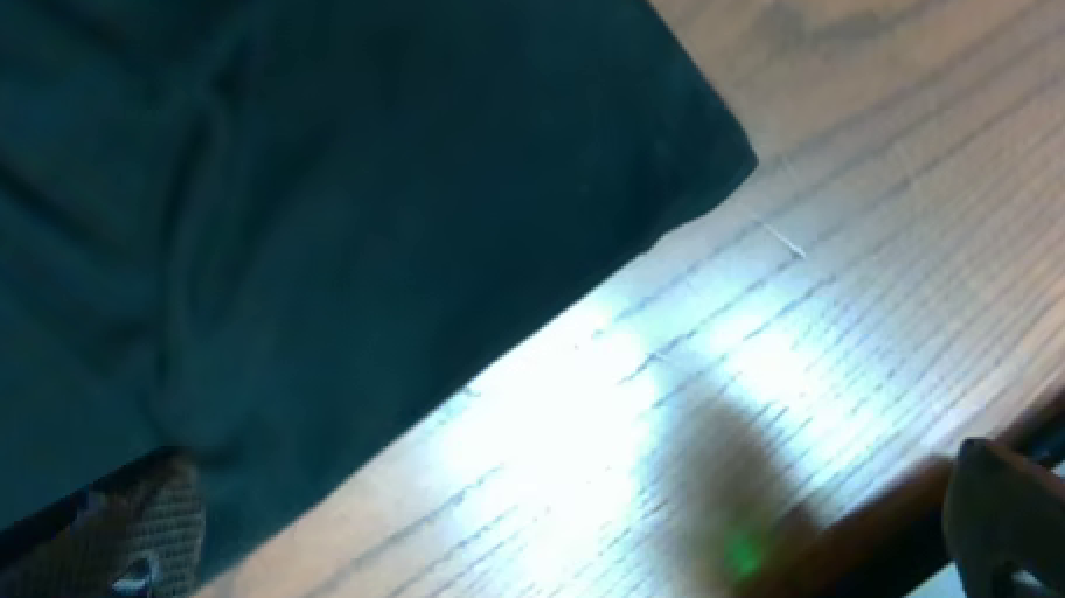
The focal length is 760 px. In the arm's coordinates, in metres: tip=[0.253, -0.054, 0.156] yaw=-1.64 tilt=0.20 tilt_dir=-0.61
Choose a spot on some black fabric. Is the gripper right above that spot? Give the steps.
Black fabric: pixel (276, 113)
Going straight down, the gripper lands at: (519, 203)
Offset right in the image ≈ -0.077 m
Offset up in the image ≈ 0.032 m
Image right, in the arm's axes = (cos(yaw), sin(yaw)) = (cos(-1.64), sin(-1.64)) = (-0.069, -0.998)
Image up, in the arm's axes = (-sin(yaw), cos(yaw)) = (0.998, -0.069)
Move = offset right * image right + offset up * image up = -0.077 * (-0.069, -0.998) + 0.032 * (0.998, -0.069) = (0.037, 0.075) m
Goal = tip + move = (0.253, -0.054) + (0.037, 0.075) = (0.290, 0.021) m
Distance to move = sqrt(0.037^2 + 0.075^2) = 0.084 m
Lined up (within 0.02 m)? 0.084 >= 0.02, so no
